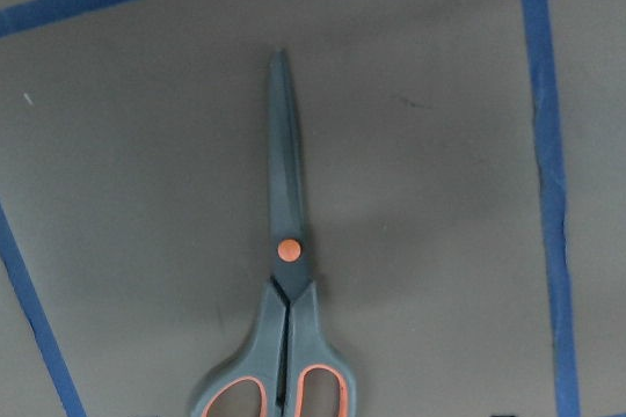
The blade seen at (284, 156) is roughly 0.013m across.
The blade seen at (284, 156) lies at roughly 0.232m from the camera.
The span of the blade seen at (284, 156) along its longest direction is 0.106m.
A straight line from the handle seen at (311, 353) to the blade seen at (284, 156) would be 0.091m long.
